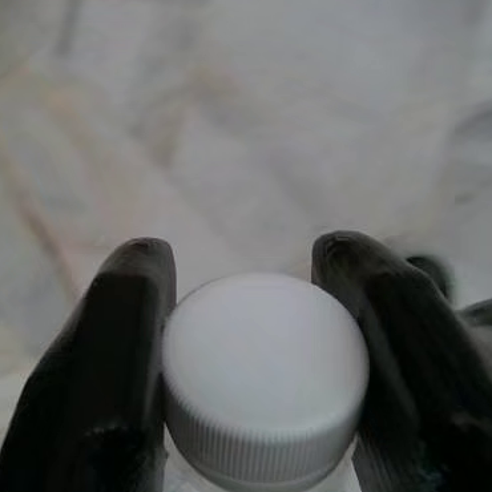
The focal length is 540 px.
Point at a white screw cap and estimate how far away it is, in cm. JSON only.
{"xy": [263, 366], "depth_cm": 6.8}
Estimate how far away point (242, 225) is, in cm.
67.5
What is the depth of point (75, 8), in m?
0.80
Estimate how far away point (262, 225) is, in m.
0.67
